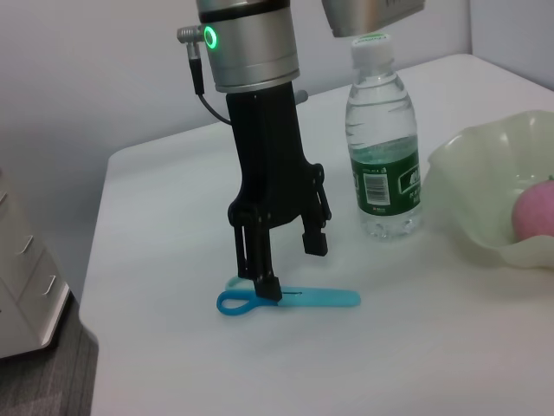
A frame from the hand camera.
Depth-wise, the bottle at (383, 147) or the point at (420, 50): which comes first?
the bottle at (383, 147)
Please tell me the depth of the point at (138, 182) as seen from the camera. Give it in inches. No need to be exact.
28 in
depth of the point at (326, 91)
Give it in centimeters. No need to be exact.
84 cm
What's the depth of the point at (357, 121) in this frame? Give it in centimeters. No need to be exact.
44 cm
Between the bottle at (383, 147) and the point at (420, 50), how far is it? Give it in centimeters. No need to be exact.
49 cm
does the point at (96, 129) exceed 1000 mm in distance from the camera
no
